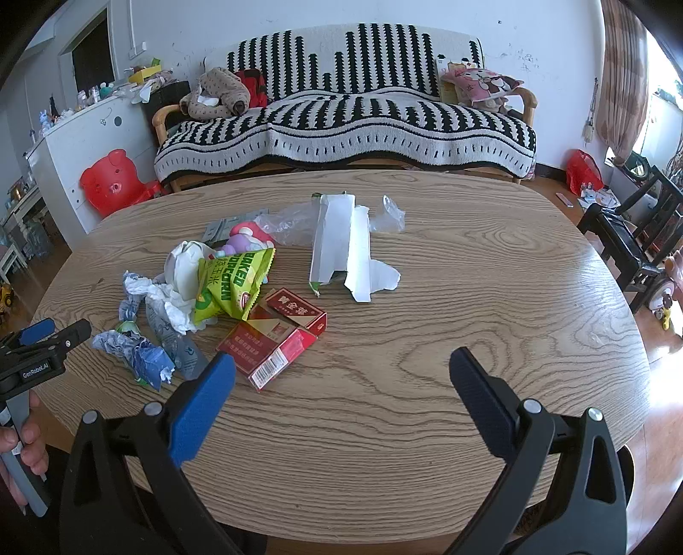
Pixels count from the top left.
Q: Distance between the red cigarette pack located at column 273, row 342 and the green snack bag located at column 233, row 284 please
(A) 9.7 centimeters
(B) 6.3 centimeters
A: B
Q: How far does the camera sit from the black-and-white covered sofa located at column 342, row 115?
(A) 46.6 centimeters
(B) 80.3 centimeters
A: B
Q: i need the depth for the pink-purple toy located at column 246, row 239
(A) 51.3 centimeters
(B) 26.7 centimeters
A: B
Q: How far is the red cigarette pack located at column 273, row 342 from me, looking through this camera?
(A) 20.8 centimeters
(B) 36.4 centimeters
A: A
